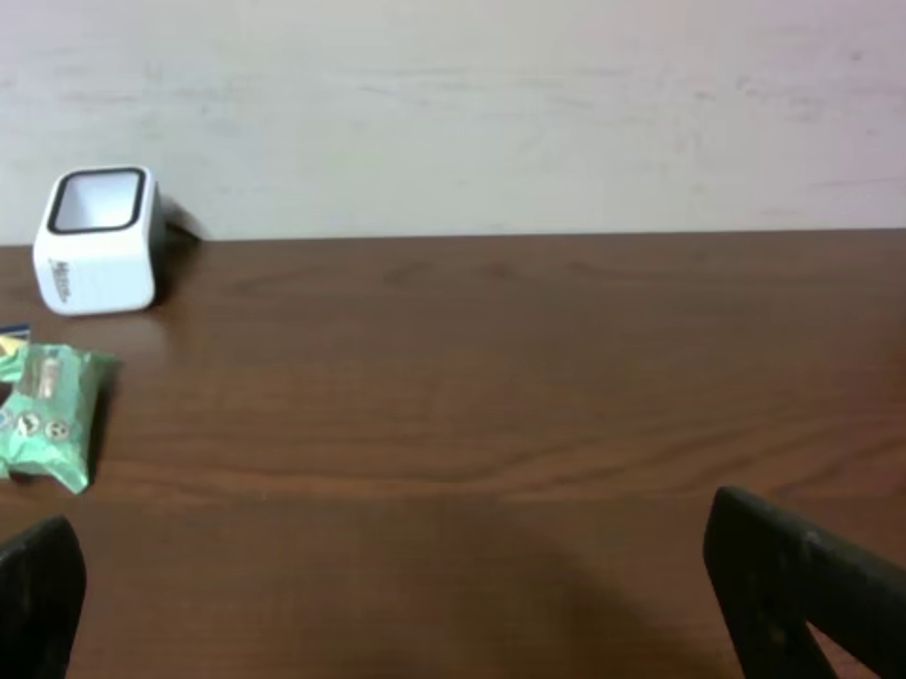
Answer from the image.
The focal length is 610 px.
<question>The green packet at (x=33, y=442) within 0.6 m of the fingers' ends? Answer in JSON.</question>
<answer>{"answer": true}</answer>
